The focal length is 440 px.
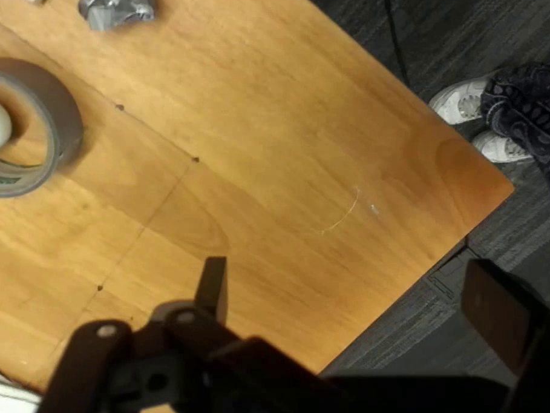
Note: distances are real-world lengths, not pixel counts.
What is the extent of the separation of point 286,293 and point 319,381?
1.084 ft

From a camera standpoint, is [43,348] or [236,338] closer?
[236,338]

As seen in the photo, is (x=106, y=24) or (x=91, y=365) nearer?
(x=91, y=365)

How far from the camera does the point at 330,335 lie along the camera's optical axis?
0.435 meters

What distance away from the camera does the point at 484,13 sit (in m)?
1.191

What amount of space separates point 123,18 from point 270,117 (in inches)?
4.85

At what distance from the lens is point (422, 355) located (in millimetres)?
1713

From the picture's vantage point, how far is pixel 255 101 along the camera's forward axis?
338mm

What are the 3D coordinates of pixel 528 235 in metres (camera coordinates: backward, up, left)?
(-1.529, -0.100, -0.859)

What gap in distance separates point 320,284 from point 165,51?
0.238m

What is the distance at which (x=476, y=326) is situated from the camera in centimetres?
15.2

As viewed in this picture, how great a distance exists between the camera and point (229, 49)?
32.2cm

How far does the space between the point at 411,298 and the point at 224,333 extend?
5.252 ft

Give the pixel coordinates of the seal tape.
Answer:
(63, 115)

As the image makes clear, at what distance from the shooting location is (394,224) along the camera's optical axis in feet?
1.279

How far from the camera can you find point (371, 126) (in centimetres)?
35.2

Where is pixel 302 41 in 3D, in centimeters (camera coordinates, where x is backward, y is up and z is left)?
(-32.3, 11.9, -2.0)

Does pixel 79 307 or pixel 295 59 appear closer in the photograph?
pixel 295 59
